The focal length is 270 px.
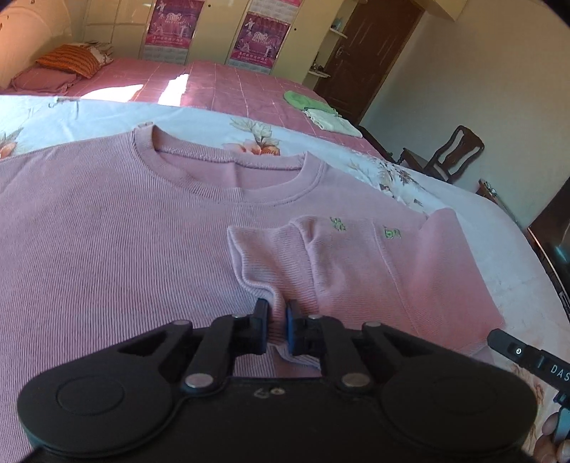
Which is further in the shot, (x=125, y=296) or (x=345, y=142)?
(x=345, y=142)

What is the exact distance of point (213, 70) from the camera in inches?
50.44

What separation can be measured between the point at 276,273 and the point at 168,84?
1353 millimetres

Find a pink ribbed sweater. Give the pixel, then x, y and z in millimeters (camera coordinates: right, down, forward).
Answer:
[124,232], at (-95, -7, 145)

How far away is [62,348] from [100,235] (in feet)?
0.239

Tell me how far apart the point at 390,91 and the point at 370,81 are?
0.936 ft

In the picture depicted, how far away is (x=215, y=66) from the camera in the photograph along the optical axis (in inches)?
53.93

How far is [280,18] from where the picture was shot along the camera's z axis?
1618 mm

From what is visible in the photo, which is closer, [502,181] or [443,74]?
[502,181]

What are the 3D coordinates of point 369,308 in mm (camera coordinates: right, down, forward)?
(58, 42, 161)

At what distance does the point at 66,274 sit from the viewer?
0.368 ft

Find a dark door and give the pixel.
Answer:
(374, 53)

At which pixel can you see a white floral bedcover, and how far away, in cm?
(445, 199), 42.1 cm

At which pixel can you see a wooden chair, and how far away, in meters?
(449,153), 2.078 meters

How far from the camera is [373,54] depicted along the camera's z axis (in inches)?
94.05

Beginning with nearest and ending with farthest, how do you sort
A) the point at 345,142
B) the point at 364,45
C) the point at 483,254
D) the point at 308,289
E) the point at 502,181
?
the point at 308,289
the point at 483,254
the point at 345,142
the point at 502,181
the point at 364,45

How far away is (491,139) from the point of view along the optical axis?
5.390 feet

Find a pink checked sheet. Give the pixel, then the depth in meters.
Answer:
[231,86], 1.162 meters

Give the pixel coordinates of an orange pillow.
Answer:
[67, 61]

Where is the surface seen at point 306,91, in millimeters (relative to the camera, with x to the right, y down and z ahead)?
(187, -1030, 1599)

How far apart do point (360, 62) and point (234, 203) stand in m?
3.198

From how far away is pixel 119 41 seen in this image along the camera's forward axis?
4.487ft

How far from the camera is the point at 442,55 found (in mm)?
1919
